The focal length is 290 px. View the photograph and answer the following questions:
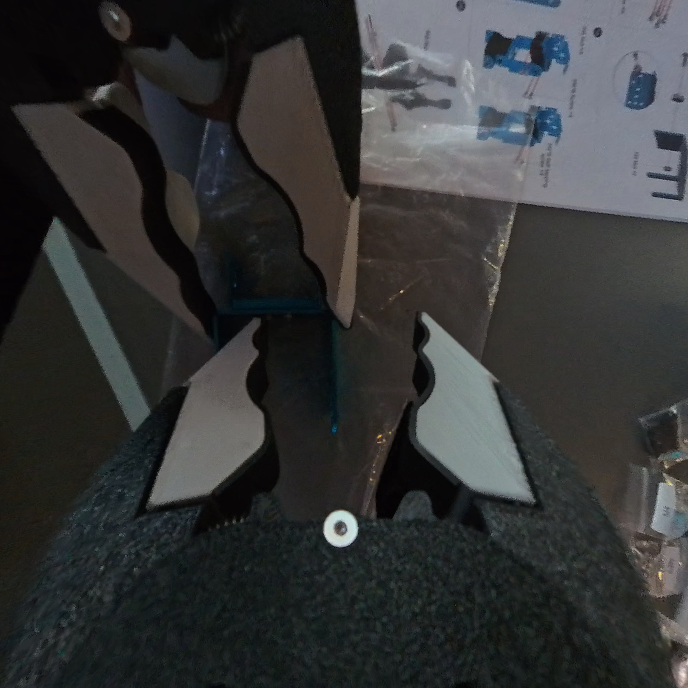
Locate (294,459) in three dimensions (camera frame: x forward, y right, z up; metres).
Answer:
(0.166, -0.028, -0.067)

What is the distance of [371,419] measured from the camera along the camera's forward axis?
170 millimetres

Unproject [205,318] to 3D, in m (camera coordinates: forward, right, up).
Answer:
(0.132, -0.063, 0.012)

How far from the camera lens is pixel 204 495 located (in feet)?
0.20

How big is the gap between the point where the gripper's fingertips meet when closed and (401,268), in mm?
47

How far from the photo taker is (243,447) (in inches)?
2.78

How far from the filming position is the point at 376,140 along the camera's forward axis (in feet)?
0.53

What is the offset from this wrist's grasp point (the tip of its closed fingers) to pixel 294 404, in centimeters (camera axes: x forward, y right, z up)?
(1.2, -2.8, -4.9)

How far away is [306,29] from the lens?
0.224 feet

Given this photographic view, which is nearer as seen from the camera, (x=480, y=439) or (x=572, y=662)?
(x=572, y=662)

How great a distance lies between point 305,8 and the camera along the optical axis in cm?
6.6

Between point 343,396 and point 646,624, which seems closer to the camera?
point 646,624

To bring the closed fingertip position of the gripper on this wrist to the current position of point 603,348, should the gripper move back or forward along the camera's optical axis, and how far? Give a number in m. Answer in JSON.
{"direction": "forward", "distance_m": 0.033}

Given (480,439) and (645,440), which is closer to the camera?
(480,439)

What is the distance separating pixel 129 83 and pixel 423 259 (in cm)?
14.4

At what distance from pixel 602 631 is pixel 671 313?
0.24 metres

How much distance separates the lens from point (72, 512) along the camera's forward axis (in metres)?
0.15

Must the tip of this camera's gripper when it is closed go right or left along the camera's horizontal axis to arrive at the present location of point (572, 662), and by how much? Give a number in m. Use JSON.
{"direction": "right", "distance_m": 0.031}

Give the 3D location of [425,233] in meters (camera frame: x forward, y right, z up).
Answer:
(0.167, 0.047, 0.064)

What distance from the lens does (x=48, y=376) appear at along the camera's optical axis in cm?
14.8

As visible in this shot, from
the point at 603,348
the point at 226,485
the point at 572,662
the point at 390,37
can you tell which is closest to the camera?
the point at 572,662

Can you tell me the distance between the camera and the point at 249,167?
0.15 meters

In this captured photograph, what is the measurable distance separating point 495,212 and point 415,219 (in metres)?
0.05

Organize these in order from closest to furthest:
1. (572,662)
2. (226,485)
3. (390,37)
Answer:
1. (572,662)
2. (226,485)
3. (390,37)

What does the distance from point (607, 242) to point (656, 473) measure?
0.16 metres

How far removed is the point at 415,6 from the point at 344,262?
0.535 ft

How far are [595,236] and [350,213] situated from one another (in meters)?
0.18
